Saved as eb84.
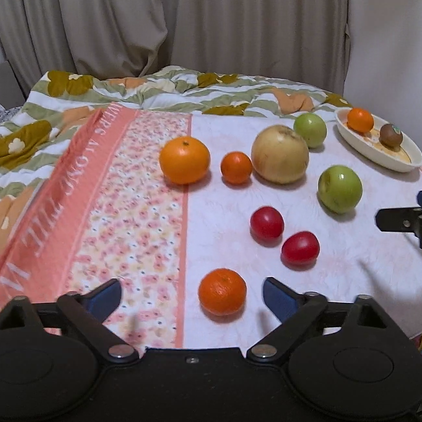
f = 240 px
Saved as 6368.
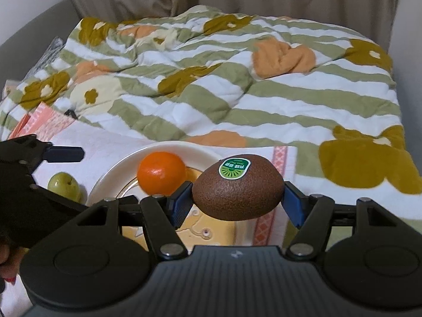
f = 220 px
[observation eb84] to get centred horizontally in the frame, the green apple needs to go left.
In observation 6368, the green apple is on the left.
